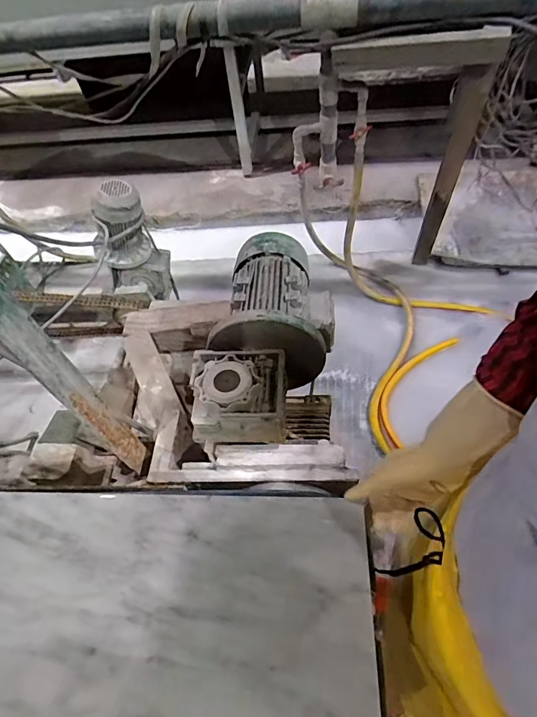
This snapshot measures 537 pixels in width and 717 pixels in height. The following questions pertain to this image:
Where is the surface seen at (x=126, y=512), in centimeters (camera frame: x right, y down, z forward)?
(-20.2, 21.7, 58.9)

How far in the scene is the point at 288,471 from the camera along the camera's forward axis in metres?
0.642

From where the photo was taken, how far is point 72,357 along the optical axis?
1786mm

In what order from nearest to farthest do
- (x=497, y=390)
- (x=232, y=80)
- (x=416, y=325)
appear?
(x=497, y=390)
(x=416, y=325)
(x=232, y=80)

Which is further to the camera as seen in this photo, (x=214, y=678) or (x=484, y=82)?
(x=484, y=82)

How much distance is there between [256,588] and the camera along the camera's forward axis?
0.514 metres

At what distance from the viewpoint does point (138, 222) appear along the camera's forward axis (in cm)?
135.4

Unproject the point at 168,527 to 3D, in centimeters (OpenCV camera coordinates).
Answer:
(-13.7, 23.2, 57.1)

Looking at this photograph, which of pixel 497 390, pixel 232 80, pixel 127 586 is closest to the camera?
pixel 497 390

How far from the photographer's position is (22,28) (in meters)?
1.151

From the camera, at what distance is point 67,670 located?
490 mm

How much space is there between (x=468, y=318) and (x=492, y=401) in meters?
1.427

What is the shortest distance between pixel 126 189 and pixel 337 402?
3.273ft

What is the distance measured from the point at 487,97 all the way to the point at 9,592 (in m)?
1.714

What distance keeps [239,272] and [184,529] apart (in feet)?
1.439

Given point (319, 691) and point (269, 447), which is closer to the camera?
point (319, 691)

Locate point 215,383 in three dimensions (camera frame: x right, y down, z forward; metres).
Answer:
(-0.078, 0.037, 0.612)

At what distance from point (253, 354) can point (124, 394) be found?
0.371 m

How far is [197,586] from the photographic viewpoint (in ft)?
1.719

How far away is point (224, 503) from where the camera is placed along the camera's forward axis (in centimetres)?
58.4

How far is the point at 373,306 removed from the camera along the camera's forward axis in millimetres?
1820

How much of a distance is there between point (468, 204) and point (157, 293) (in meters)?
1.578

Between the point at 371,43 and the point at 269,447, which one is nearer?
the point at 269,447
